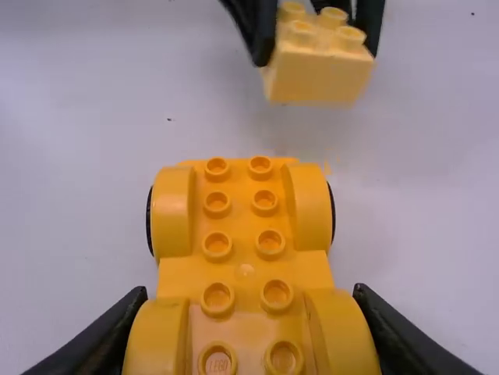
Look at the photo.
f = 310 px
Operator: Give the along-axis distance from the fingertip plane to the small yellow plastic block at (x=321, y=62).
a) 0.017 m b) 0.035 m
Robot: b)
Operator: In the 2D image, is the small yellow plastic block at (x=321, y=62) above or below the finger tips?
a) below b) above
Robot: b)
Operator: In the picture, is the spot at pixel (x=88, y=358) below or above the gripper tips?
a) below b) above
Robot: a)
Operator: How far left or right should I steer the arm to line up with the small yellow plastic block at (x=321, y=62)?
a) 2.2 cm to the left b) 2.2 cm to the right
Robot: b)
